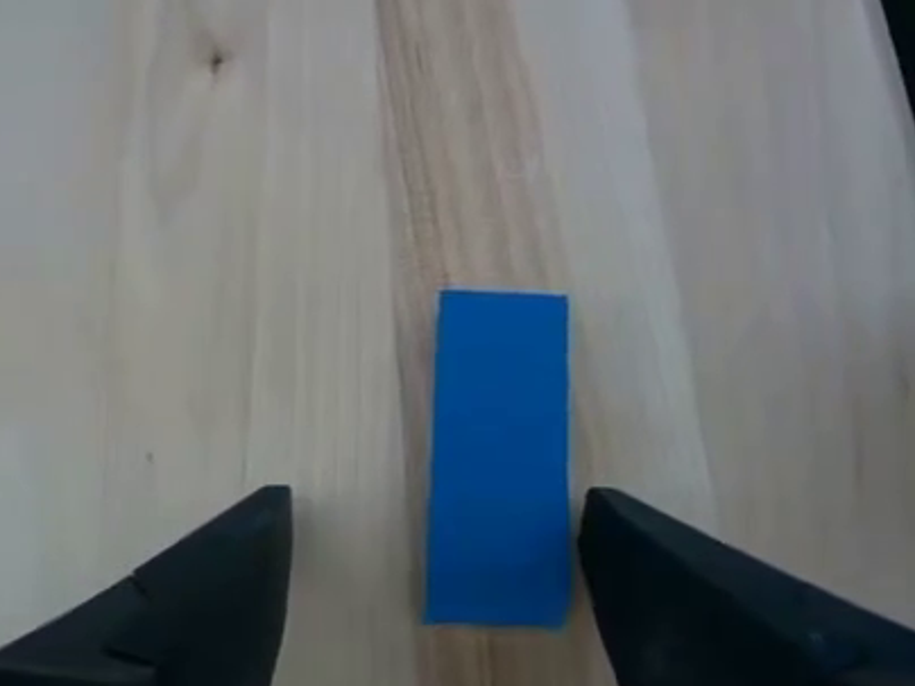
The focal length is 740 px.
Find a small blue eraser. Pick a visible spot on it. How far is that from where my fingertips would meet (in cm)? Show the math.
Where the fingertips would meet: at (436, 534), depth ≈ 11.0 cm
Small blue eraser: at (499, 453), depth ≈ 11.0 cm
Forward = object depth - fingertip depth = 11.0 - 11.0 = 0.0 cm
Right of the fingertips ≈ 1.0 cm
Down from the fingertips ≈ -1.2 cm
Distance = √(forward² + right² + down²) = √(0.0² + 1.0² + (-1.2)²) = 1.6 cm
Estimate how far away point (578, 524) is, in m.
0.112
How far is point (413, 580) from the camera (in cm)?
11.1
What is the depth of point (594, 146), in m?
0.130
